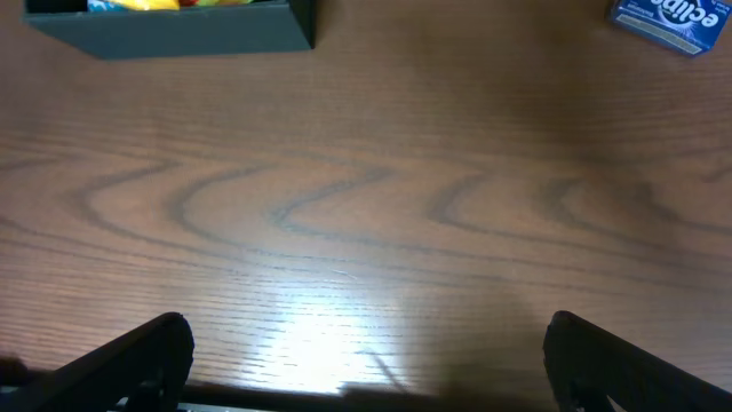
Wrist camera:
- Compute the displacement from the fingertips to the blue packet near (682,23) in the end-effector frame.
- right 244 millimeters, up 80 millimeters and forward 246 millimeters
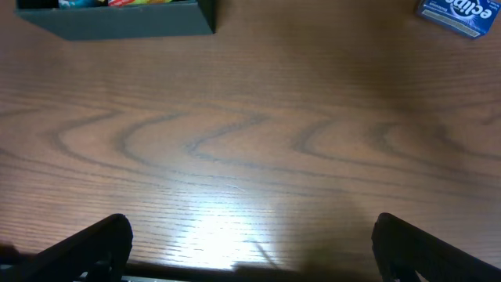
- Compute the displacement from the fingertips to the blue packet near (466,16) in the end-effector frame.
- right 244 millimeters, up 80 millimeters and forward 246 millimeters
